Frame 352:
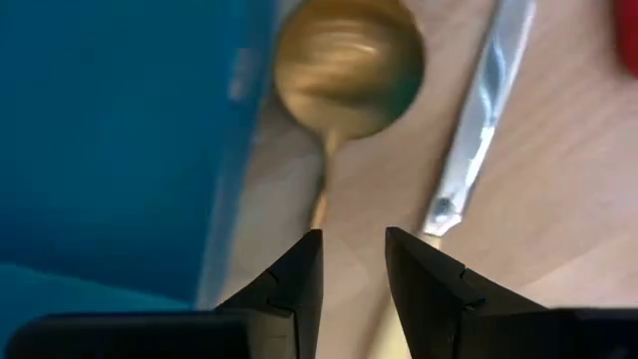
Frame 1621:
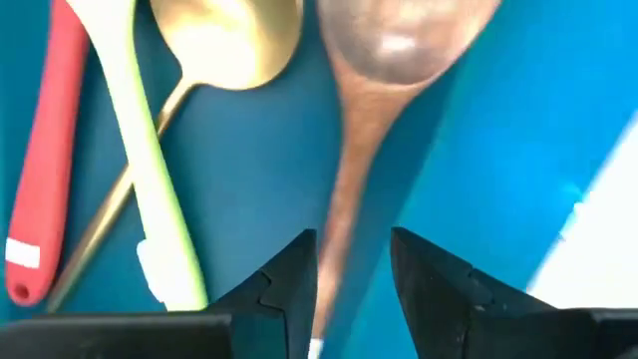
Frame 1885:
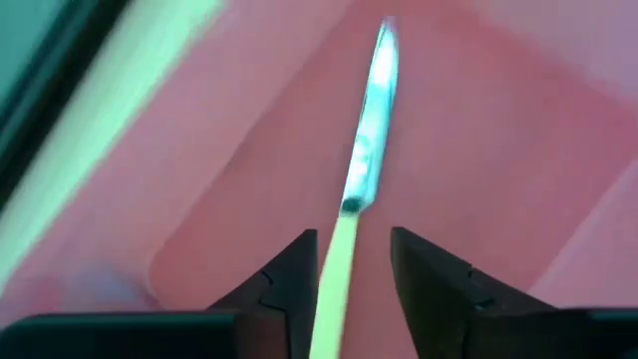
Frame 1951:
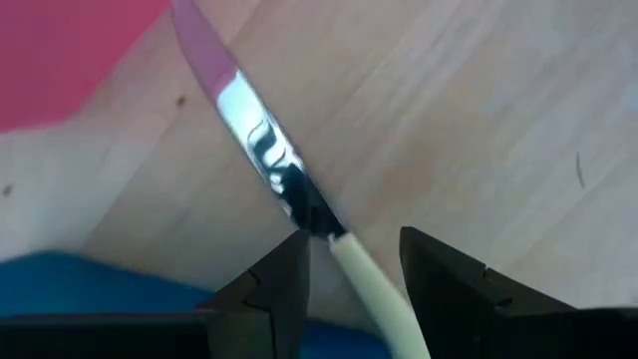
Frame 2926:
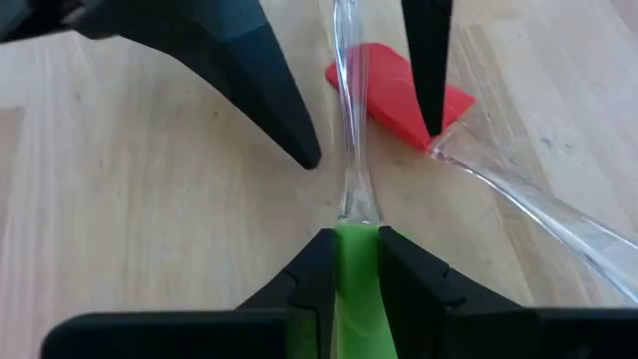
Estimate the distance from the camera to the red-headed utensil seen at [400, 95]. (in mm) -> 120 millimetres
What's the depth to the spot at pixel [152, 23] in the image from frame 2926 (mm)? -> 83 millimetres
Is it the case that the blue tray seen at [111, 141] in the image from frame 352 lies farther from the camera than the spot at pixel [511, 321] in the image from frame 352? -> yes
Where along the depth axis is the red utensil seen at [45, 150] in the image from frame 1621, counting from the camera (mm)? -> 127 millimetres
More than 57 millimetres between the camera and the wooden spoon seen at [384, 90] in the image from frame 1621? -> yes
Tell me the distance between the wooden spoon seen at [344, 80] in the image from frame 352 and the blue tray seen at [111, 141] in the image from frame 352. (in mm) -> 92 millimetres
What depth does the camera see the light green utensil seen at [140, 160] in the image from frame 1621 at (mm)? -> 117 millimetres
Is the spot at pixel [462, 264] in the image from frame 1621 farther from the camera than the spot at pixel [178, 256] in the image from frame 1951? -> no
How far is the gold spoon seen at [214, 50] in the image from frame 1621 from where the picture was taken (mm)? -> 115 millimetres
